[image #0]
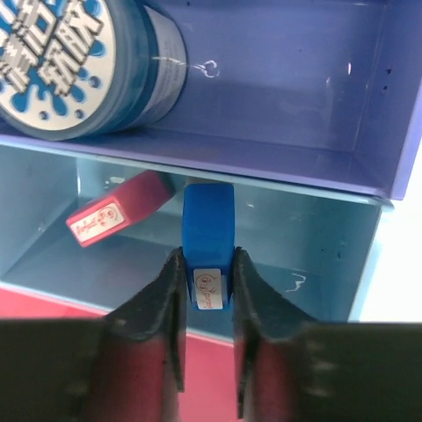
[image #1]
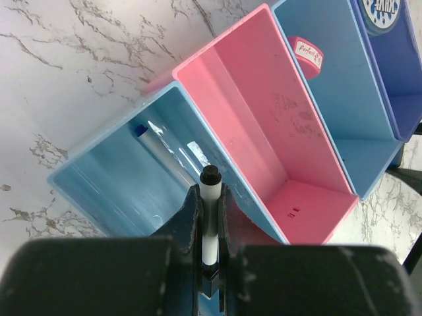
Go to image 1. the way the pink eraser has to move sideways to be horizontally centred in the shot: left.
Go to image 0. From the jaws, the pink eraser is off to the left as seen in the photo.
